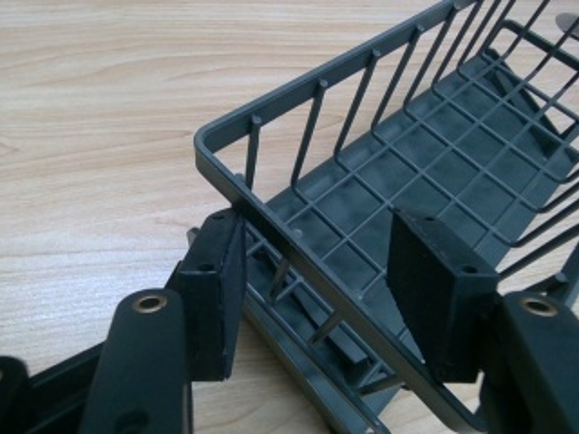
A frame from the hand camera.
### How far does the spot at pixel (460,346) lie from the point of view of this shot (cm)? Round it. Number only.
8

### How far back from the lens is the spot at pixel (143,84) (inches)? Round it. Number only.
10

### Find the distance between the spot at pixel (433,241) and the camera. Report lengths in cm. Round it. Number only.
8

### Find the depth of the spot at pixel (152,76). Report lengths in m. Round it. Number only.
0.25

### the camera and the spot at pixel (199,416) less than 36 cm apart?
yes

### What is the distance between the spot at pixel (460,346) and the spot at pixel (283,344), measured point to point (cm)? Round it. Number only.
8

